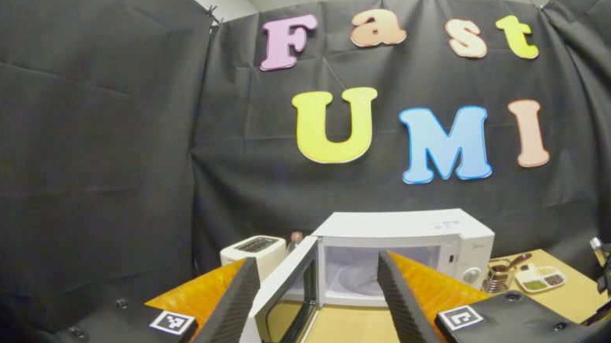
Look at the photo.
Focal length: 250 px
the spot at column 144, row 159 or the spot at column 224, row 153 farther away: the spot at column 224, row 153
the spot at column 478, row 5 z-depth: 765 mm
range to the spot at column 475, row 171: 805 mm
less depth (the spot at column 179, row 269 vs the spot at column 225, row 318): the spot at column 225, row 318
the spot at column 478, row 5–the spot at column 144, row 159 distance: 1808 mm
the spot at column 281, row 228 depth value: 993 mm
